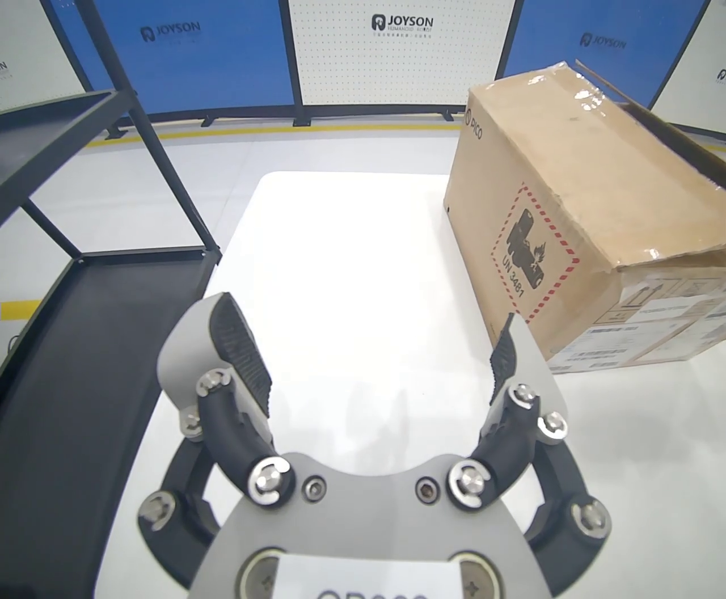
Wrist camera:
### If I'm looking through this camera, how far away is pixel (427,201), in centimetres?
45.6 cm

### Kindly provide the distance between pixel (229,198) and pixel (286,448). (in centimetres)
160.3 cm

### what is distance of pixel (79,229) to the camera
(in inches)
50.1 in

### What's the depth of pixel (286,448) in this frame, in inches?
9.4 in

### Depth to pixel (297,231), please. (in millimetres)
408 mm

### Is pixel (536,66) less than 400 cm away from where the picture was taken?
Yep

